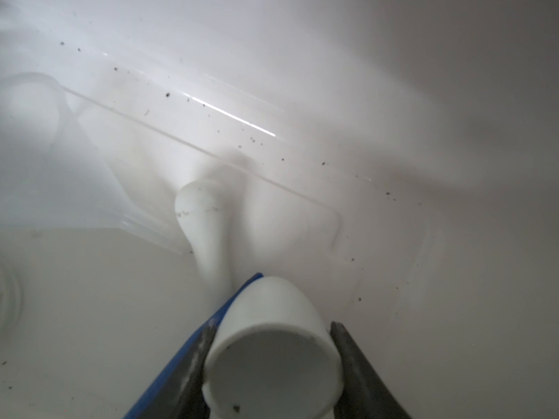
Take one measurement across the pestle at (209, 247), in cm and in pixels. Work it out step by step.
True size ≈ 6.1 cm
Opposite edges: (194, 181), (222, 302)
Size in pixels = sqrt((222 - 194)^2 + (302 - 181)^2) = 124 px
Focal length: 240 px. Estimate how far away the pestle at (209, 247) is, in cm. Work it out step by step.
Depth = focal length * true size / size in pixels = 240 * 6.1 / 124 = 11.8 cm
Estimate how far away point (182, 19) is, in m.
0.11
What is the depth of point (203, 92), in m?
0.11
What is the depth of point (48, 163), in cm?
11.7
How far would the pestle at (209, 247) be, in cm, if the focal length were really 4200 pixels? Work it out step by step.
Depth = focal length * true size / size in pixels = 4200 * 6.1 / 124 = 206.6 cm
